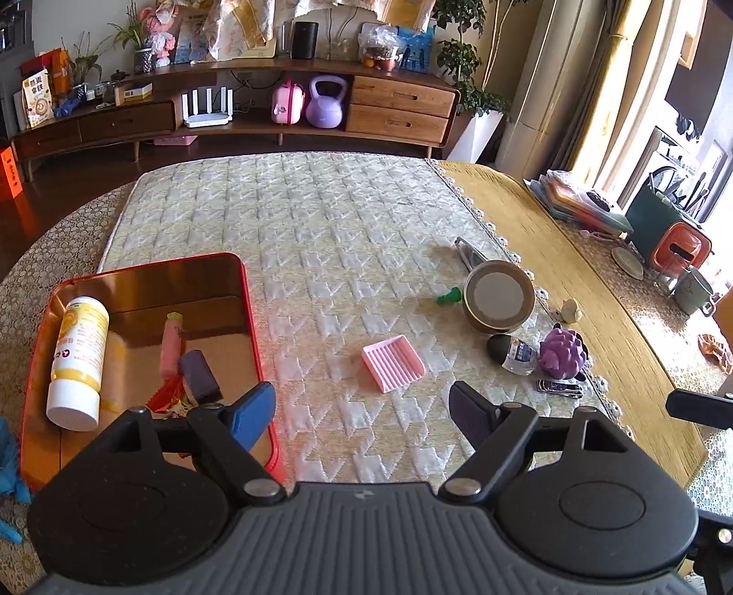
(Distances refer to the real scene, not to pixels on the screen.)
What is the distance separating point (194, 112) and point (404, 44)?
113.6 centimetres

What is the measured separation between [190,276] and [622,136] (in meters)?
1.974

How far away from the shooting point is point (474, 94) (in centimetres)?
140.3

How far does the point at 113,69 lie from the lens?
3.853ft

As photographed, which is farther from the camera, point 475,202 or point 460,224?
point 475,202

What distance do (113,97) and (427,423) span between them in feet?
6.228

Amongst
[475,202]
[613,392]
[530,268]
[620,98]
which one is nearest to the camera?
[613,392]

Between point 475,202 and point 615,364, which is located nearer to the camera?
point 615,364

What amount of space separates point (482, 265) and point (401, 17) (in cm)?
165.1

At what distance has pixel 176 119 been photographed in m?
1.293

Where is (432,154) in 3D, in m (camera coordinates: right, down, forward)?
(0.381, -0.828, 1.724)

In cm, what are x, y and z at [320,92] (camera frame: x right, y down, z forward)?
(-19.9, -101.8, 140.9)

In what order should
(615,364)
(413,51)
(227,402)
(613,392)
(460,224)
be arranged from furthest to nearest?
(413,51) → (460,224) → (615,364) → (613,392) → (227,402)

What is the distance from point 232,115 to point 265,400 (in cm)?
182.7

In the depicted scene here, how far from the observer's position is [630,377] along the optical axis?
0.327 m

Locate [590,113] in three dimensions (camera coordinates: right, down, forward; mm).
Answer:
(1104, -930, 1190)

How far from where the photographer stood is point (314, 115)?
4.706 ft

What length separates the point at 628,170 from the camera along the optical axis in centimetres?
138.3

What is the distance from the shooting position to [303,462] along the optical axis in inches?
8.89

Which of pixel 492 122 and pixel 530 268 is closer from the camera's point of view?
pixel 530 268

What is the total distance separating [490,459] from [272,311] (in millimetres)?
273

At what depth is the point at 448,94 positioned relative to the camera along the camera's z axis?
1.396 meters

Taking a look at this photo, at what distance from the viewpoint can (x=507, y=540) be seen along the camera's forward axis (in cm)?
4.5
